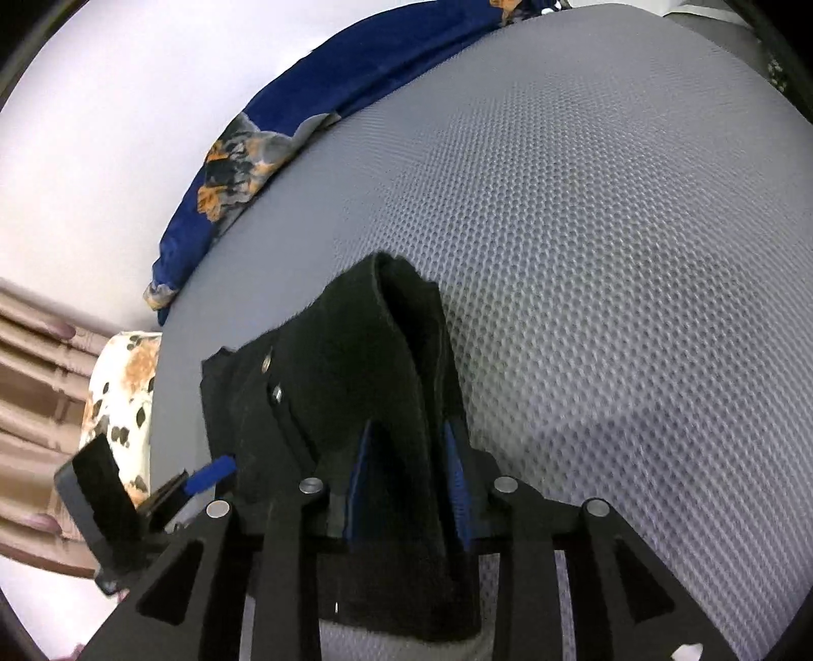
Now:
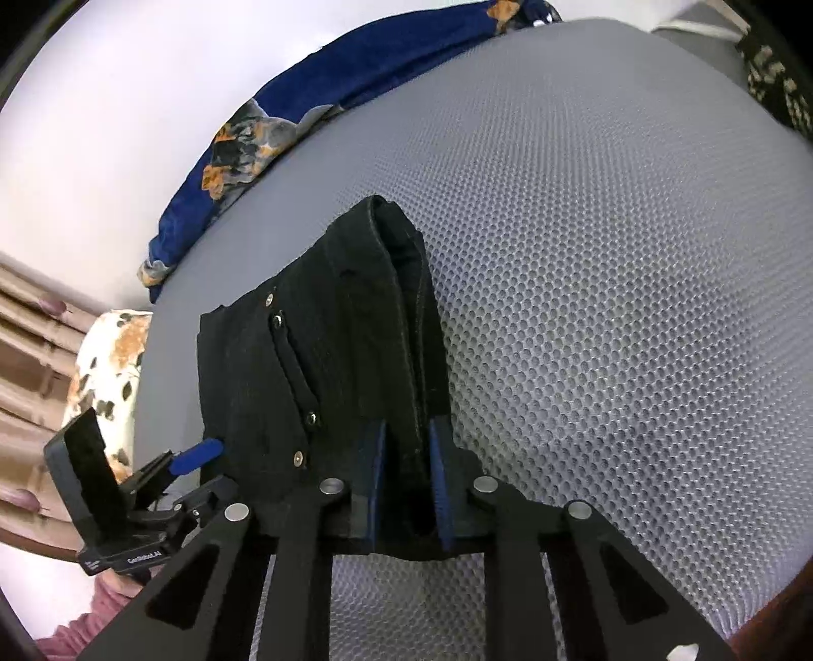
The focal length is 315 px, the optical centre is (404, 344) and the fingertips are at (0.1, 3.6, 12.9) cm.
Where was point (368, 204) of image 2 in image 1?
[372, 264]
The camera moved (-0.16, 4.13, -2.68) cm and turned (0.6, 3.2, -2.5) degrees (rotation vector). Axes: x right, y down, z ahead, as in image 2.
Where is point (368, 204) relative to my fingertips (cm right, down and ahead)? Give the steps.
In image 1: (372, 264)
Lens distortion: too large to triangulate
Depth by eye ≈ 15.9 cm
Right of the camera ≈ -2.0 cm
Down from the camera ≈ -7.7 cm
Offset = (right, down, depth) - fingertips = (-2.0, -7.7, 15.9) - (0.1, 3.6, 12.9) = (-2.1, -11.3, 3.0) cm
Between the fingers? no
